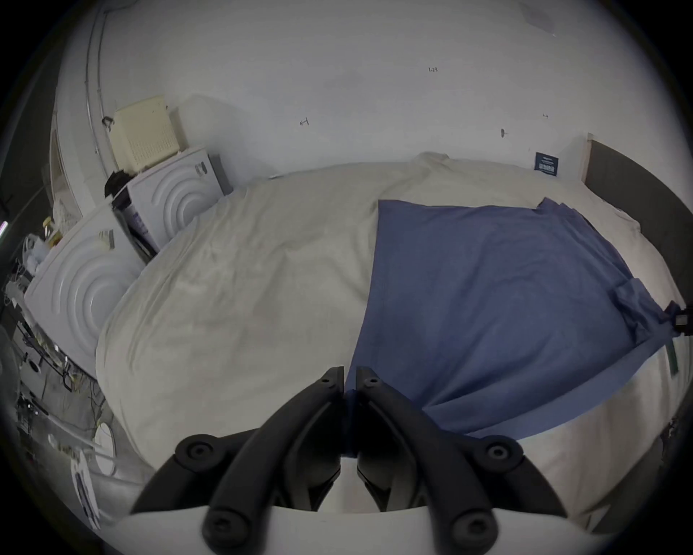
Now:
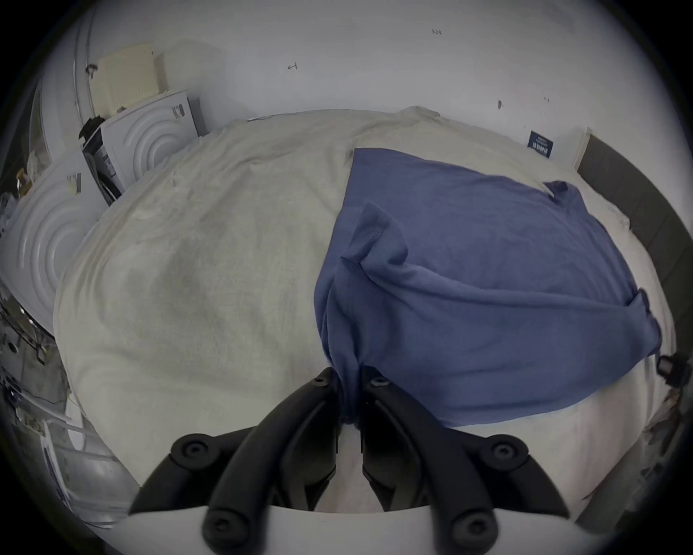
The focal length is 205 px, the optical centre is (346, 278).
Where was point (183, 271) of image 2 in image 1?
[248, 359]
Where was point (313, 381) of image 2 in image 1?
on the gripper
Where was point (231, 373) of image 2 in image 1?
hidden
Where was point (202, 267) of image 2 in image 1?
[265, 357]
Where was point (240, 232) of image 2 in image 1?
[291, 326]
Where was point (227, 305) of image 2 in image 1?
[293, 390]
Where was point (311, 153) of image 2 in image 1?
[338, 235]
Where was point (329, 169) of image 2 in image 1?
[356, 256]
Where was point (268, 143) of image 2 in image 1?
[296, 217]
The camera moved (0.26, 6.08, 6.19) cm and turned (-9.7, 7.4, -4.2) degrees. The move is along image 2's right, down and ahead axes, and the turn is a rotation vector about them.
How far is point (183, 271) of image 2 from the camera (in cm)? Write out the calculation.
Match in image 1: (248, 359)
Lens distortion: too large to triangulate
Estimated depth ~ 16.4 cm
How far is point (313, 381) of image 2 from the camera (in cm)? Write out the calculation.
Match in image 1: it moves with the camera, so can't triangulate
Estimated depth ~ 9.1 cm
